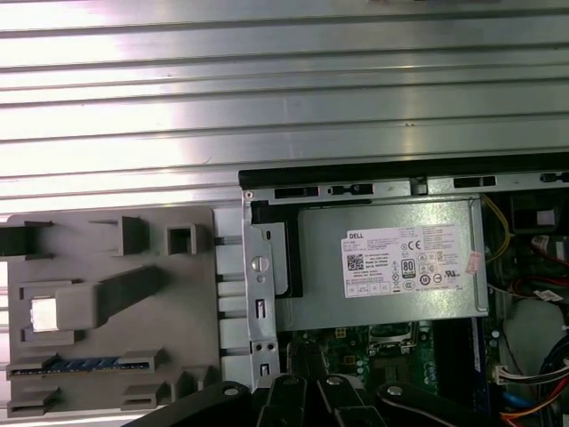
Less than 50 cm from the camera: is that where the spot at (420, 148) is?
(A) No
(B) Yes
(B) Yes
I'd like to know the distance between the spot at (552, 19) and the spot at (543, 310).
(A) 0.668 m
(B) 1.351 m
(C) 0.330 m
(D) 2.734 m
(C) 0.330 m
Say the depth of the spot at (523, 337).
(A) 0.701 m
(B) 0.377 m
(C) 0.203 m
(B) 0.377 m
